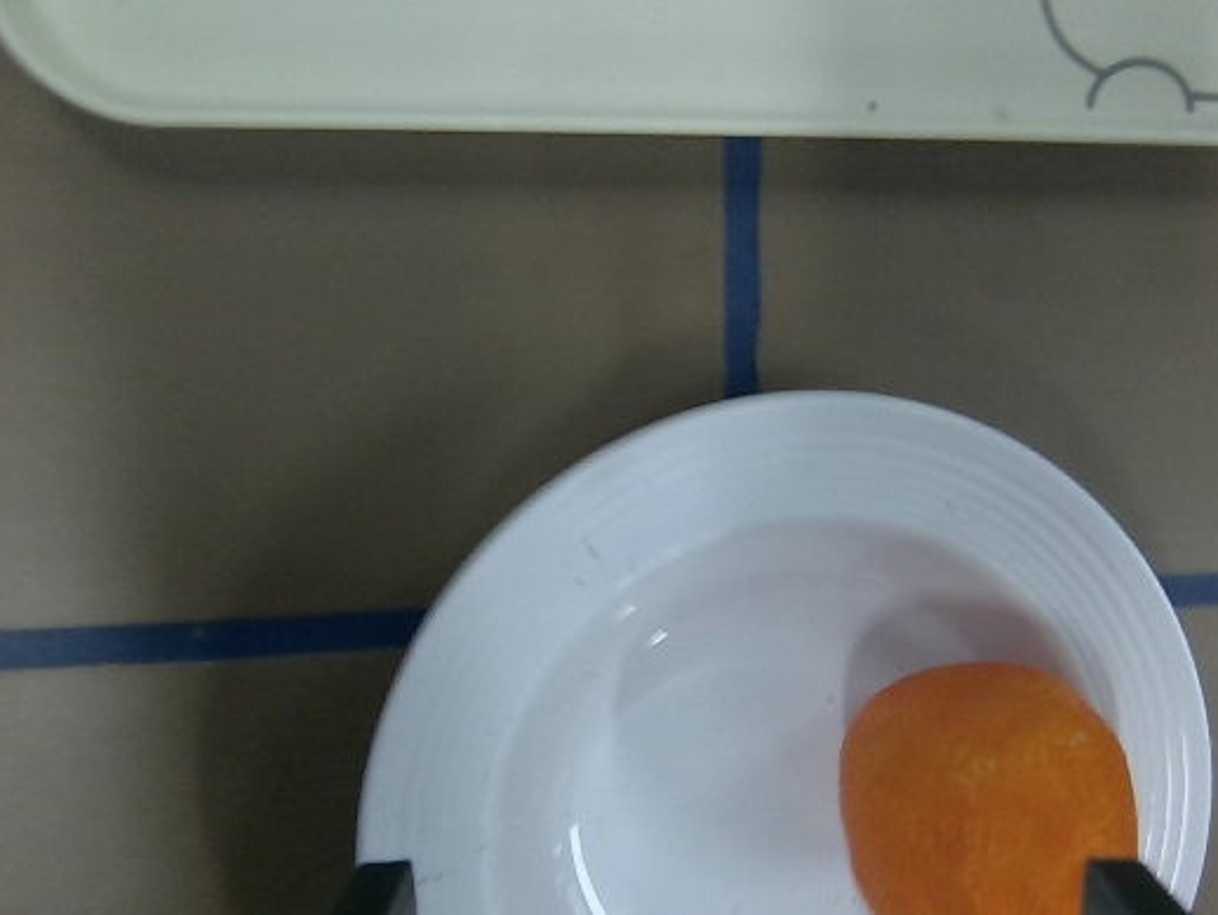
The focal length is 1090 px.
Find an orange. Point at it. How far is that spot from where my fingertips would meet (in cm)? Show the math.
Where the fingertips would meet: at (739, 887), depth ≈ 16.0 cm
Orange: at (986, 779), depth ≈ 24.8 cm
Forward = object depth − fingertip depth = 24.8 − 16.0 = 8.8 cm
Right of the fingertips ≈ 6.3 cm
Down from the fingertips ≈ 0.7 cm
Straight-line distance = √(forward² + right² + down²) = √(8.8² + 6.3² + 0.7²) = 10.8 cm
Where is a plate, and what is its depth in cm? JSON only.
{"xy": [631, 685], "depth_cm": 28.3}
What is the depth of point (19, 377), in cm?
25.9
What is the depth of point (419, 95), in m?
0.26
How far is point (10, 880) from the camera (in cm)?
27.7
